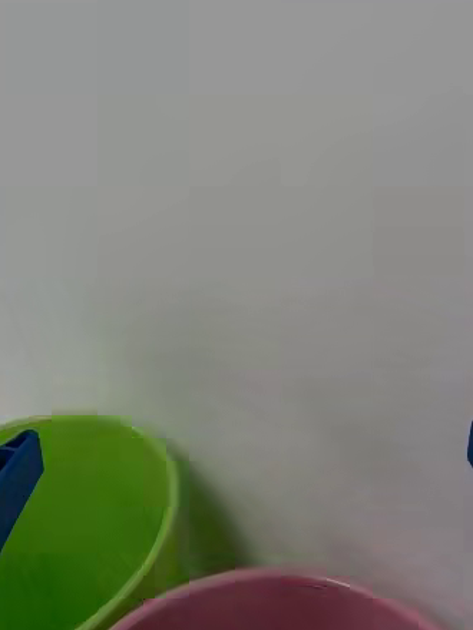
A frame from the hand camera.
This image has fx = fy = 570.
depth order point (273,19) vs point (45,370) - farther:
Point (45,370)
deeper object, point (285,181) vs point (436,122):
Point (285,181)
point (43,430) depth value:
354 mm
